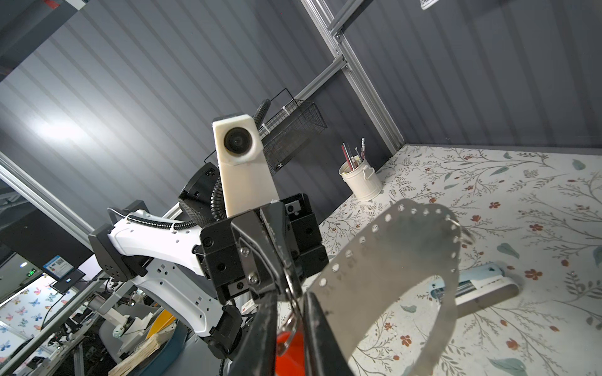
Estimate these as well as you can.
<question>Relative to the camera, is the small white tag at pixel column 279, row 166 nearer than the spot at pixel column 245, row 194?
A. No
B. Yes</question>
<answer>A</answer>
<question>What's the range from the camera to the spot at pixel column 52, row 325?
A. 433 mm
B. 652 mm
C. 1474 mm
D. 980 mm</question>
<answer>B</answer>
<question>Tell which is farther away: the spot at pixel column 499, row 218 or the spot at pixel column 515, row 155.
A. the spot at pixel column 515, row 155
B. the spot at pixel column 499, row 218</question>
<answer>A</answer>
